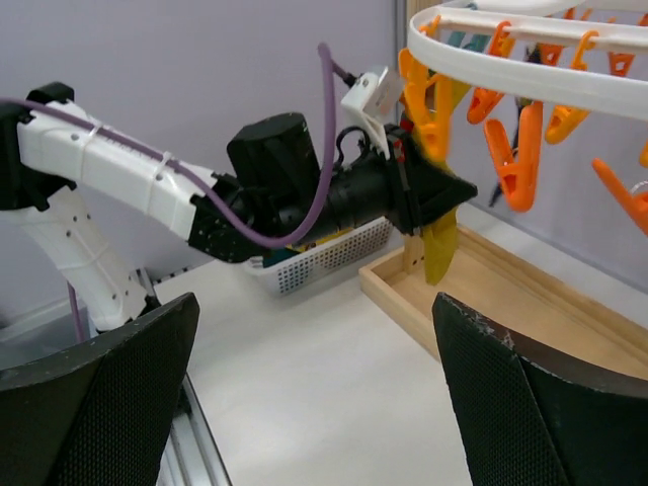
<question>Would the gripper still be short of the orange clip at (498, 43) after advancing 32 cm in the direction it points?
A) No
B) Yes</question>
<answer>A) No</answer>
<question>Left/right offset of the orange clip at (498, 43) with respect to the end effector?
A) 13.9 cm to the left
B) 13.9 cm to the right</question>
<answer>B) 13.9 cm to the right</answer>
